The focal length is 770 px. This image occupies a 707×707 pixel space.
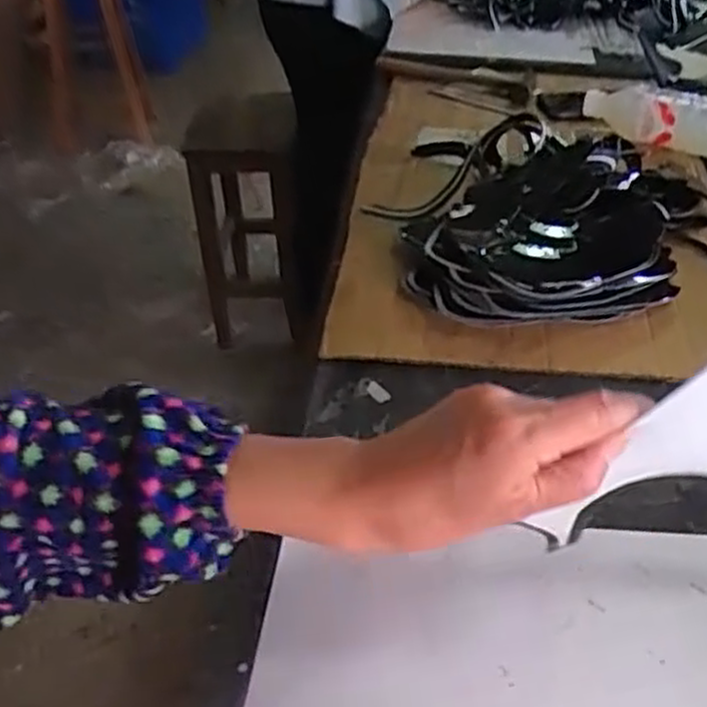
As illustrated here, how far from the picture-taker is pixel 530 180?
0.80 metres

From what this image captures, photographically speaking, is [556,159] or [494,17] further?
[494,17]

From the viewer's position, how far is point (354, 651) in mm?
441

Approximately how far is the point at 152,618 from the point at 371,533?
3.749ft

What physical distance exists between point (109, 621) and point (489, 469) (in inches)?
47.62

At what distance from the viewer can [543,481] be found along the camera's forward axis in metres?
0.31

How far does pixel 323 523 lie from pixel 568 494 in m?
0.11

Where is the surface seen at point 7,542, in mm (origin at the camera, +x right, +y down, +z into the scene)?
(-153, 85, 356)

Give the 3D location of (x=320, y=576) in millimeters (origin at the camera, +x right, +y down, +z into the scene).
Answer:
(-20, 139, 474)

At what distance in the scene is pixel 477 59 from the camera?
4.311ft

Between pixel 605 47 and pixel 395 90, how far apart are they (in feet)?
1.48

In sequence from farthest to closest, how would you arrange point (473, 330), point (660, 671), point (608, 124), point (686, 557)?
point (608, 124) > point (473, 330) > point (686, 557) > point (660, 671)

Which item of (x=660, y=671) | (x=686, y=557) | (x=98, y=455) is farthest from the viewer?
(x=686, y=557)

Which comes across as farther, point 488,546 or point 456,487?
point 488,546

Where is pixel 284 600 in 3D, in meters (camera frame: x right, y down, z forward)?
(-0.041, 0.148, 0.460)

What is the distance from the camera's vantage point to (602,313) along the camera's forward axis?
669 mm

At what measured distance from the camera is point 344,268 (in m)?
0.79

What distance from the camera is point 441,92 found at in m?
1.19

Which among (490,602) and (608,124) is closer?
(490,602)

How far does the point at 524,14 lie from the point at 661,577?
1177mm

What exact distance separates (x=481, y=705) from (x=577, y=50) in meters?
1.24

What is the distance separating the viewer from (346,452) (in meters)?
0.34

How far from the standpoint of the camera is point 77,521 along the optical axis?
35.4 centimetres
